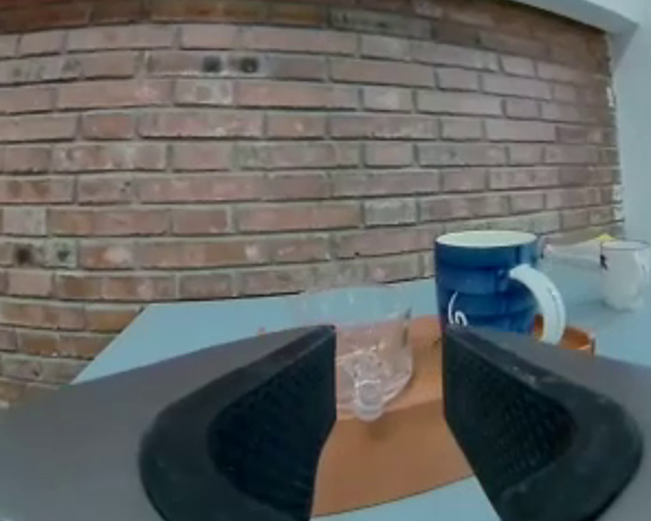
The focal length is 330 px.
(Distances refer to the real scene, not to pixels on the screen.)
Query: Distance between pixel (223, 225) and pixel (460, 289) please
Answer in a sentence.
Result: It's about 49.5 cm.
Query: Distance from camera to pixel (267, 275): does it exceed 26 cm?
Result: yes
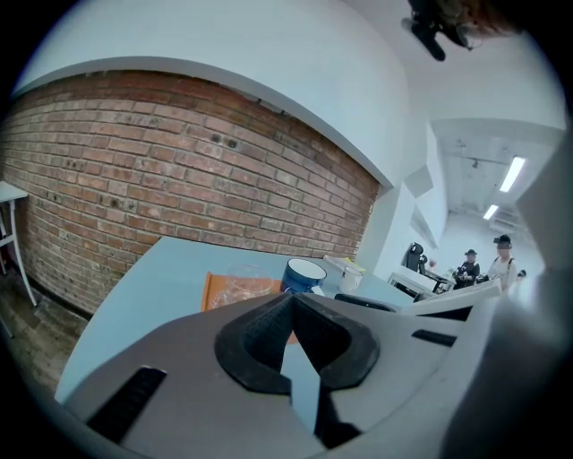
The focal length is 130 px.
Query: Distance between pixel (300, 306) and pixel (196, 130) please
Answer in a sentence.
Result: It's about 66.1 cm.
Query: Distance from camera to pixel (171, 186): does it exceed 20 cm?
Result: yes
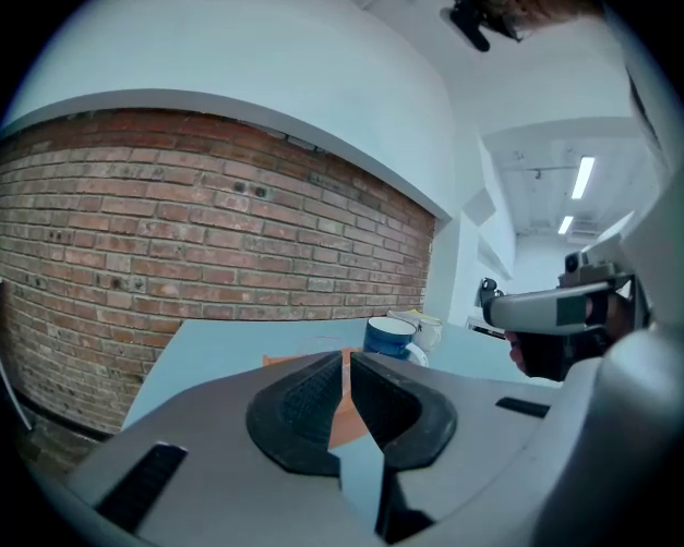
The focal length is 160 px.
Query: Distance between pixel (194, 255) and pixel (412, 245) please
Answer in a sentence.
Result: It's about 101.9 cm.
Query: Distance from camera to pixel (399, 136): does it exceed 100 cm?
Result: no
